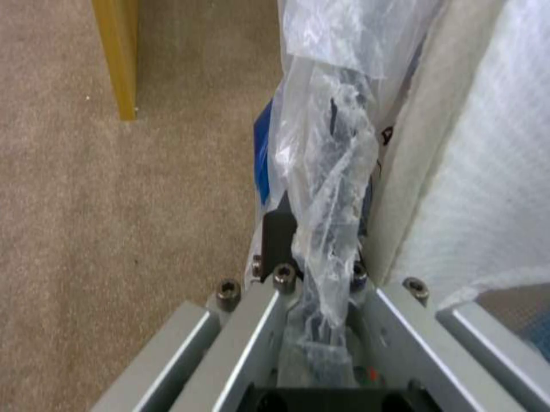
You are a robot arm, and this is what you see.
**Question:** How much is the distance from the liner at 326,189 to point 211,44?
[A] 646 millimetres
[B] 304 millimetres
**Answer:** A

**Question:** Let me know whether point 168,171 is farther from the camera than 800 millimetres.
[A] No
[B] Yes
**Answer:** A

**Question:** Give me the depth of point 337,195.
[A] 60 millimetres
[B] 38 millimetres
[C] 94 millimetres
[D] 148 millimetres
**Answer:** C

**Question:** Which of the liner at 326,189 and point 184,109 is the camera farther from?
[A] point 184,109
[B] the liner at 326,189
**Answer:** A

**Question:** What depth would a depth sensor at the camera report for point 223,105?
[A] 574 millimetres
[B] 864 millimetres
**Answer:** A

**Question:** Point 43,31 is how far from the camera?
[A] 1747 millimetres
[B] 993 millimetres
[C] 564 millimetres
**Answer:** C

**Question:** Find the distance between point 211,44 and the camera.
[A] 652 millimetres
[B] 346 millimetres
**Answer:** A

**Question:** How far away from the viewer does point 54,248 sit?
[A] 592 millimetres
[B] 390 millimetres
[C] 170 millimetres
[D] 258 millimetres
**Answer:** B

